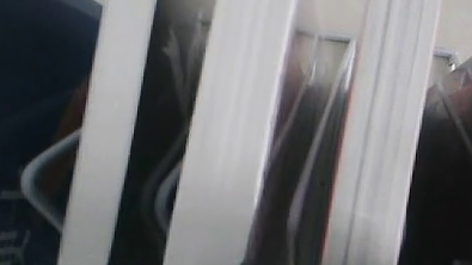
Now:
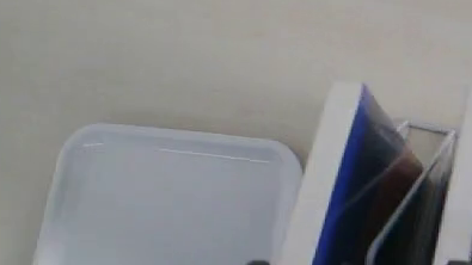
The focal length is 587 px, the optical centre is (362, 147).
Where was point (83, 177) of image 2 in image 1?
out of view
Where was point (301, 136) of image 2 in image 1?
hidden
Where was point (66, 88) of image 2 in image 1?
out of view
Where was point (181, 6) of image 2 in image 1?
out of view
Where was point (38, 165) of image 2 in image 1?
out of view
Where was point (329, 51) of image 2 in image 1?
out of view
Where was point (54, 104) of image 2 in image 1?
out of view
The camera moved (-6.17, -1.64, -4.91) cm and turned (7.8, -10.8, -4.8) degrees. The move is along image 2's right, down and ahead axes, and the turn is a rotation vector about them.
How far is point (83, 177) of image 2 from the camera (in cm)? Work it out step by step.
Match in image 1: out of view, so can't triangulate
Depth: about 45.2 cm
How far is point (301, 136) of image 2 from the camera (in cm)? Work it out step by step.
Match in image 1: hidden, so can't triangulate
Depth: about 43.1 cm
